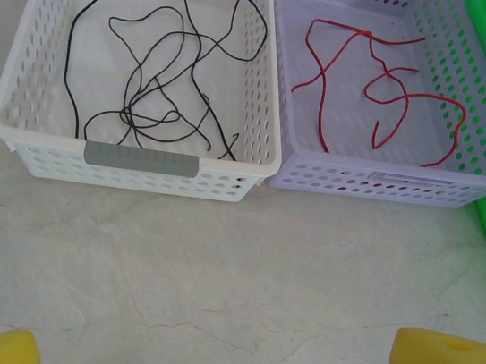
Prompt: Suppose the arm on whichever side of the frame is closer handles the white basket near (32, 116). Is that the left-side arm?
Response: yes

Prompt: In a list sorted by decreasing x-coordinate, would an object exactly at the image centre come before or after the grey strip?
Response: before

